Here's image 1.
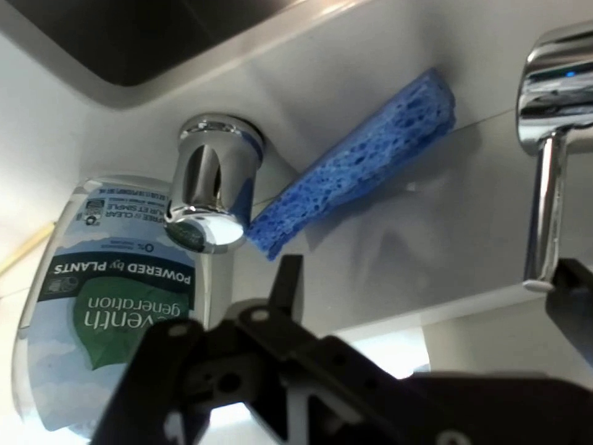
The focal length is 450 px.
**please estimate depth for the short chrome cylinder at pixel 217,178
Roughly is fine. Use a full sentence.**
The short chrome cylinder at pixel 217,178 has a depth from the camera of 23 cm.

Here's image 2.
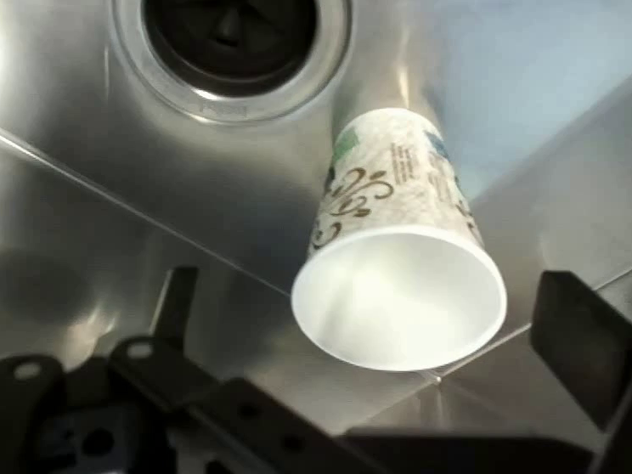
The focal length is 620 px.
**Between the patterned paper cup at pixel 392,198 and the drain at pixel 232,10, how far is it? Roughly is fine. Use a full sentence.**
The straight-line distance between the drain at pixel 232,10 and the patterned paper cup at pixel 392,198 is 14 cm.

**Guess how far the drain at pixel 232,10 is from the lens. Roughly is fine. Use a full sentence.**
From the lens, the drain at pixel 232,10 is about 32 cm away.

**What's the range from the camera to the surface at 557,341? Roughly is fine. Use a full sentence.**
From the lens, the surface at 557,341 is about 16 cm away.

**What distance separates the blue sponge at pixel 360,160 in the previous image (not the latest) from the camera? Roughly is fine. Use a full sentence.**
Measured from the camera, the blue sponge at pixel 360,160 in the previous image (not the latest) is 18 cm away.

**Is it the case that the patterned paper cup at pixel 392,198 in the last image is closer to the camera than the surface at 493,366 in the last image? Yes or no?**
Yes.

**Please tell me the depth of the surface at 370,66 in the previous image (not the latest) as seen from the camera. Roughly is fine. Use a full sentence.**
The camera is separated from the surface at 370,66 in the previous image (not the latest) by 22 cm.

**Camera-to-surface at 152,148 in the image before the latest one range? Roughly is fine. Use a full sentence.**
The estimated depth of the surface at 152,148 in the image before the latest one from the camera is 26 cm.

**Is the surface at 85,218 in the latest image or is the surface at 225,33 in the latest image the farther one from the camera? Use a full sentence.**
Out of the surface at 85,218 in the latest image and the surface at 225,33 in the latest image, the one further from the camera is the surface at 85,218 in the latest image.

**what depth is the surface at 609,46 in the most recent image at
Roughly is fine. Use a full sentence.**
In camera coordinates, the surface at 609,46 in the most recent image has a depth of 32 cm.

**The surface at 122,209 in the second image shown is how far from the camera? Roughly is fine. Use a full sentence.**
The surface at 122,209 in the second image shown lies at roughly 38 cm from the camera.

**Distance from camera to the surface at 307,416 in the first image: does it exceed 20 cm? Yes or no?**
No.

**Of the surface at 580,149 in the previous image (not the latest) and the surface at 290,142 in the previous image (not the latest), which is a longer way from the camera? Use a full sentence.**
Of the surface at 580,149 in the previous image (not the latest) and the surface at 290,142 in the previous image (not the latest), the one sitting further away is the surface at 290,142 in the previous image (not the latest).

